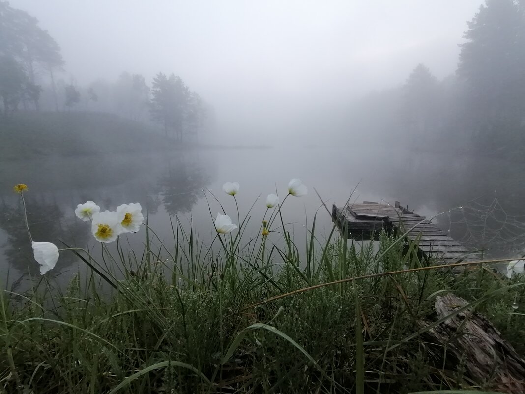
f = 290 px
Question: Find the true width of the white flower near (45,255). Report lengths in mm.
Answer: 41 mm

Question: Depth to the thin flower stem near (25,217), please. Report lengths in mm.
Answer: 480 mm

Question: I'd like to know the distance between the white flower near (45,255) and the thin flower stem near (25,217). Report lengths in mm.
Answer: 117 mm

